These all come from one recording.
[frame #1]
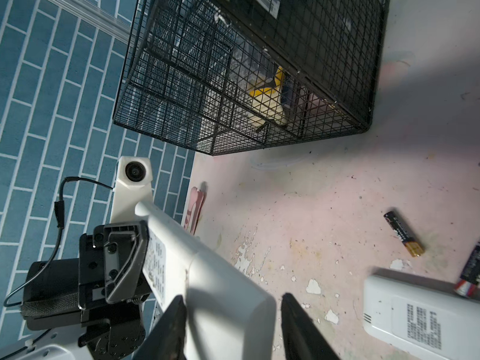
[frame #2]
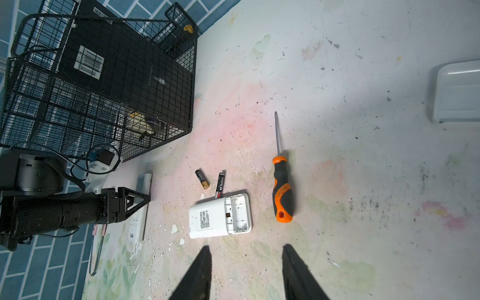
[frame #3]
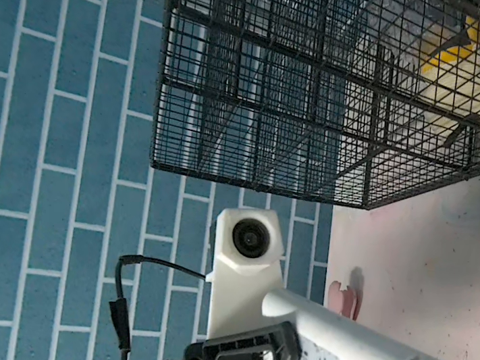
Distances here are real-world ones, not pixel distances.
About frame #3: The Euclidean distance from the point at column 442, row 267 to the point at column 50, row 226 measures 514 millimetres.
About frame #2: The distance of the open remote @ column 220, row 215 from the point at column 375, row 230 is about 196 millimetres.
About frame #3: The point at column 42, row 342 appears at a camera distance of 670 millimetres.
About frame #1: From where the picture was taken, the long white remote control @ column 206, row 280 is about 81 millimetres away.
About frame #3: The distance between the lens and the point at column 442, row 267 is 388 millimetres.
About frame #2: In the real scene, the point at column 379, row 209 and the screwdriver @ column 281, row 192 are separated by 99 millimetres, point to point.
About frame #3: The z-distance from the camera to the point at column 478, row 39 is 298 millimetres.
